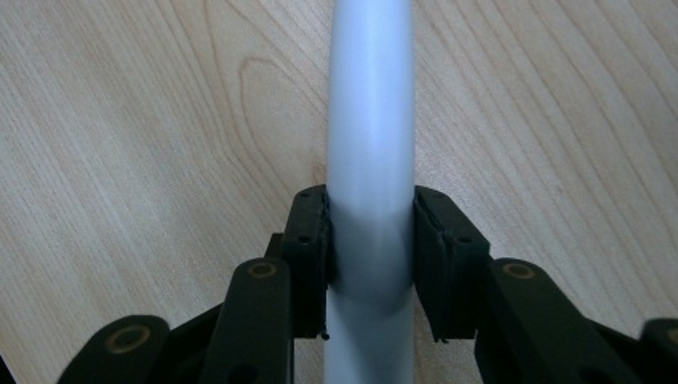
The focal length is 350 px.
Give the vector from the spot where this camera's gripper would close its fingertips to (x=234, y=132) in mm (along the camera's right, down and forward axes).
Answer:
(-43, -28, 3)

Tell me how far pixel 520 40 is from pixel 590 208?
5.7 centimetres

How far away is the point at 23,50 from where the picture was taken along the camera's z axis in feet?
0.391

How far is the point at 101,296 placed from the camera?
4.67 inches

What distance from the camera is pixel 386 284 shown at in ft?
0.286

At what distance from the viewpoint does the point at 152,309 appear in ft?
0.386

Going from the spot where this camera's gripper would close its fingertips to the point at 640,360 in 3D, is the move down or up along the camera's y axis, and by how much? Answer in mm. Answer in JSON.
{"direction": "down", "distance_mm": 20}

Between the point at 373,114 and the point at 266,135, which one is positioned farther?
the point at 266,135

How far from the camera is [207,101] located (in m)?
0.115

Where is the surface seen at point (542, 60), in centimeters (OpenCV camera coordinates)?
(6.4, -4.1, 10.8)

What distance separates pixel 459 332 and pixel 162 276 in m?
0.096

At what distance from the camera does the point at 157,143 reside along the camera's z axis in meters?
0.116

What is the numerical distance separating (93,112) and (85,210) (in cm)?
3.4

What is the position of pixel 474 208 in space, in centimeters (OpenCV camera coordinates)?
(4.3, 0.5, 10.9)

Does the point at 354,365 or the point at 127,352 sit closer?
the point at 127,352

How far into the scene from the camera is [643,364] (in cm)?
5.7

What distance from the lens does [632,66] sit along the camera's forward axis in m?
0.106

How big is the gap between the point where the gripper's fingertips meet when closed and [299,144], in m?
0.032

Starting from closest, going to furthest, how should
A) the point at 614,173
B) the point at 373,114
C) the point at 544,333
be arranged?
1. the point at 544,333
2. the point at 373,114
3. the point at 614,173

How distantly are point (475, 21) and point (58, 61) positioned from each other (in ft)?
0.460

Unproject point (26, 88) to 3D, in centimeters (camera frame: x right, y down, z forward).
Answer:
(-10.8, -3.6, 11.9)

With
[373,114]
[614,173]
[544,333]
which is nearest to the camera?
[544,333]

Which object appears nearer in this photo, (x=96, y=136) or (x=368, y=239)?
(x=368, y=239)

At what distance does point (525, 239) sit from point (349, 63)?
3.00 inches

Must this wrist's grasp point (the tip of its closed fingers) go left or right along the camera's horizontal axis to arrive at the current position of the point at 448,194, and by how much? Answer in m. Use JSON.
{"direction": "right", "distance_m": 0.026}

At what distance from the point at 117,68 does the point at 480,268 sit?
0.419 ft

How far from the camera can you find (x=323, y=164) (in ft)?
0.375
